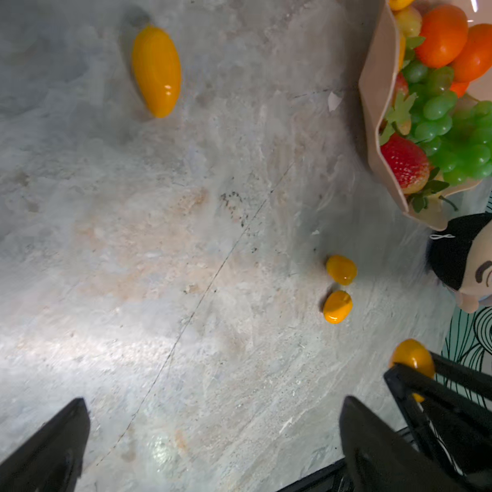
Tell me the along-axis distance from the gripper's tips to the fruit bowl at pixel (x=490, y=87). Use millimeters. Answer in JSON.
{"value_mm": 283}
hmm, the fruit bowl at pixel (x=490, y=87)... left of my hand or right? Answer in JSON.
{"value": "right"}
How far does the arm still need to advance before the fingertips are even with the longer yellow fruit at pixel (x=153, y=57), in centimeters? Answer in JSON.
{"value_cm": 10.3}
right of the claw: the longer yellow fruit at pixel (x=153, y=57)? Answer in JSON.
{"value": false}
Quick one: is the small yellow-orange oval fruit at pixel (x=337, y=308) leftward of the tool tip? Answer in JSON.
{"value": false}
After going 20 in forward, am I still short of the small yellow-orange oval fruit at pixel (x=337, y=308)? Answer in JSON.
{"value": false}
